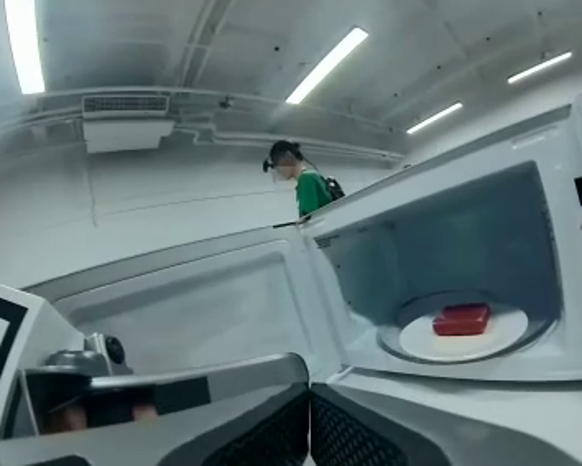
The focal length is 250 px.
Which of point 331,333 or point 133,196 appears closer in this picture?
point 331,333

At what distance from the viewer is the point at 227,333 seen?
10.74 inches

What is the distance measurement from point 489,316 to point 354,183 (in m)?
5.022

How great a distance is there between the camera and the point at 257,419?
0.067 meters

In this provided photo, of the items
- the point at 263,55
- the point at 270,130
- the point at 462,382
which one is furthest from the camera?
the point at 270,130

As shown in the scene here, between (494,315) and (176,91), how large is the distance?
3.216 metres

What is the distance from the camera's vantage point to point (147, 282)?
0.777 feet

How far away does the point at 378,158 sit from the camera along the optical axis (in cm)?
554.6

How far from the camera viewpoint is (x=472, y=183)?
192 millimetres

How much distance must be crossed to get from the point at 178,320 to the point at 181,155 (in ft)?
11.478

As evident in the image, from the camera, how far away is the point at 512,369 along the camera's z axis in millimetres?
162

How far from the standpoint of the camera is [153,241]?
278.4cm

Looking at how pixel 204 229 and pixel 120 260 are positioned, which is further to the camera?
pixel 204 229

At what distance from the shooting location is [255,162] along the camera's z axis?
12.507 feet

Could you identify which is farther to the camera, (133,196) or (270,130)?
(270,130)

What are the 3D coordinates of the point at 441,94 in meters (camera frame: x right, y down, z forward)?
(2.982, -2.912, 4.302)

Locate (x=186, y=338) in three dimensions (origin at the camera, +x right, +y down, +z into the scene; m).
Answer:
(-0.117, 0.113, 0.249)

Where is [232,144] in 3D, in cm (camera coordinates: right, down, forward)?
(-84.2, -128.6, 351.8)

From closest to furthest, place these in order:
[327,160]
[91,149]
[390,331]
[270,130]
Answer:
[390,331], [91,149], [270,130], [327,160]

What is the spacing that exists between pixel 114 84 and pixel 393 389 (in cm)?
353.3

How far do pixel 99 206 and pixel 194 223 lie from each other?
1.168 meters

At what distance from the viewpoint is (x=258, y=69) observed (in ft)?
10.428

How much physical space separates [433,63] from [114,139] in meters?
4.863
